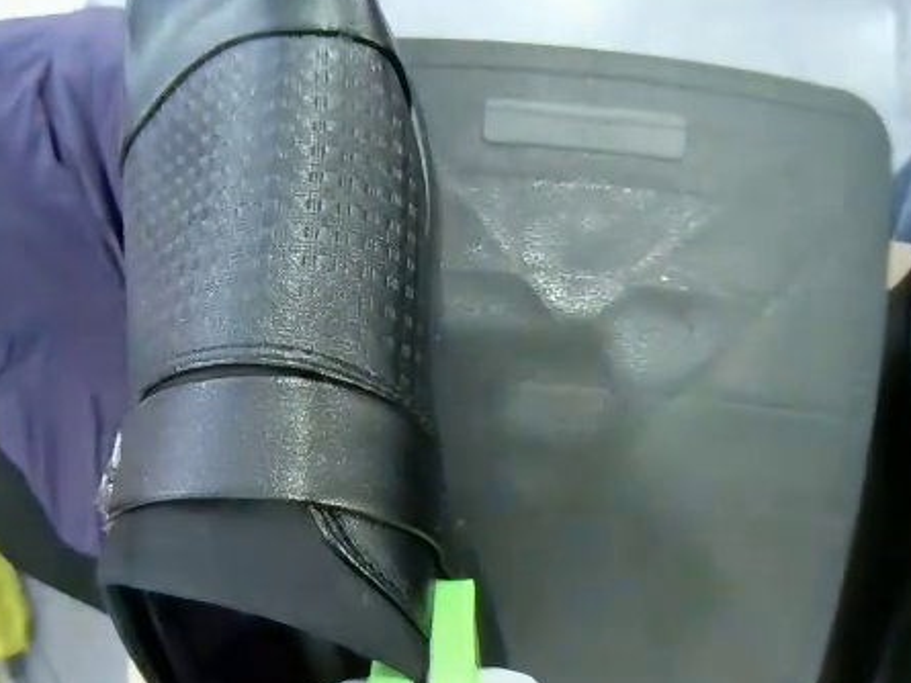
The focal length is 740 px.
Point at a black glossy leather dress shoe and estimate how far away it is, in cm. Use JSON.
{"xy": [269, 563], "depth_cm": 11.0}
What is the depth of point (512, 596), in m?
0.242
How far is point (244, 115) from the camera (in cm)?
13.3
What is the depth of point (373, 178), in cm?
13.4
